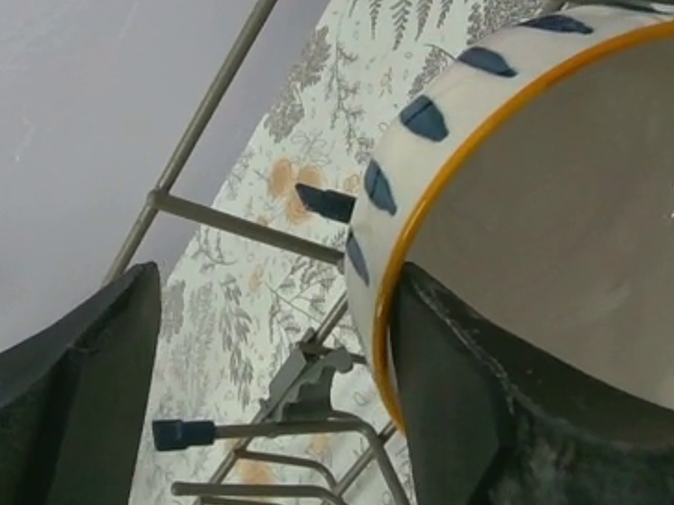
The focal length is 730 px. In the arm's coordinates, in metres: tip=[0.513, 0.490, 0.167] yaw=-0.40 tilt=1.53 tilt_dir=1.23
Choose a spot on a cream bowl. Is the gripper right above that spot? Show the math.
Cream bowl: pixel (606, 208)
Where the gripper would land: (343, 292)
Offset right in the image ≈ 0.031 m
Offset up in the image ≈ 0.026 m
Image right, in the arm's axes = (cos(yaw), sin(yaw)) = (cos(-0.40), sin(-0.40)) = (0.921, -0.389)
Image up, in the arm's axes = (-sin(yaw), cos(yaw)) = (0.389, 0.921)
Move = offset right × image right + offset up × image up = 0.031 × (0.921, -0.389) + 0.026 × (0.389, 0.921) = (0.039, 0.012) m
Target = tip + move = (0.513, 0.490) + (0.039, 0.012) = (0.552, 0.502) m
Distance to move = √(0.039² + 0.012²) = 0.041 m
Lined up (within 0.02 m)? 0.041 ≥ 0.02, so no
